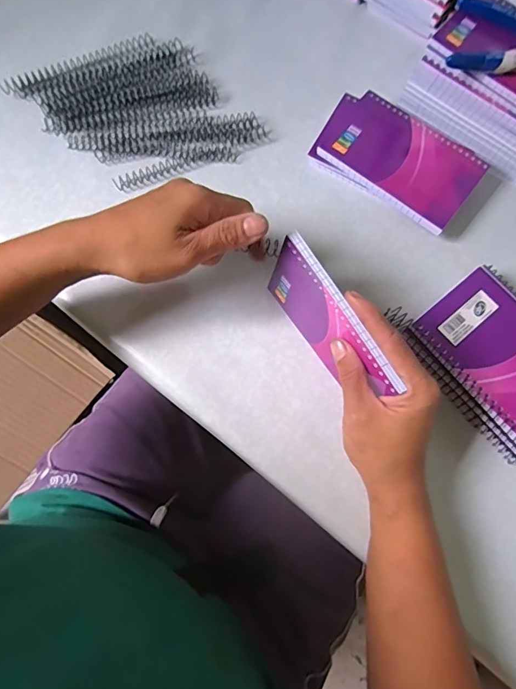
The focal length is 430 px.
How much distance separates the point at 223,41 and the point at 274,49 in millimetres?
51

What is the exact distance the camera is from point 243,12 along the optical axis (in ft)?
1.438

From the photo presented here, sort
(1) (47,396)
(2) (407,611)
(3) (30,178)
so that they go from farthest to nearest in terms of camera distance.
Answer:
1. (1) (47,396)
2. (3) (30,178)
3. (2) (407,611)

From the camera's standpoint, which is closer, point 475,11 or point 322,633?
point 475,11

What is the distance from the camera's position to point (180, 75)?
0.416 m

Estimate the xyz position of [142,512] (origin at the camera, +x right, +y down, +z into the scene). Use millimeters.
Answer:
(-110, 160, 404)

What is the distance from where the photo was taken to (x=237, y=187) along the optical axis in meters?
0.392

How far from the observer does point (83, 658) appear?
0.208 meters

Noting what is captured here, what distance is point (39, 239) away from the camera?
27.1cm

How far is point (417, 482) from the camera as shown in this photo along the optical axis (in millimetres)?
279

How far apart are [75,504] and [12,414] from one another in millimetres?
162

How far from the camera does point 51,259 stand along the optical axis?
0.859 feet

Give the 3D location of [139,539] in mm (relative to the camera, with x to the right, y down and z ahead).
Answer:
(-102, 167, 365)

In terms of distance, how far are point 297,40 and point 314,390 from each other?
1.179ft

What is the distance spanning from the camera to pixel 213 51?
0.424 m

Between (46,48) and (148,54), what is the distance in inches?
4.13

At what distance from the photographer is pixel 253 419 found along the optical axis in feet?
1.107

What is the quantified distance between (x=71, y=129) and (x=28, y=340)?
236 millimetres

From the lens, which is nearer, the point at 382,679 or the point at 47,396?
the point at 382,679

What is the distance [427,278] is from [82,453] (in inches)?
15.18

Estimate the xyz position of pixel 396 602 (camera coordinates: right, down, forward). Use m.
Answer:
(0.088, 0.163, 0.269)

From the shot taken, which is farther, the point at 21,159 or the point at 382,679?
the point at 21,159

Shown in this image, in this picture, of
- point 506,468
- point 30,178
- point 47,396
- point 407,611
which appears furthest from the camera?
point 47,396
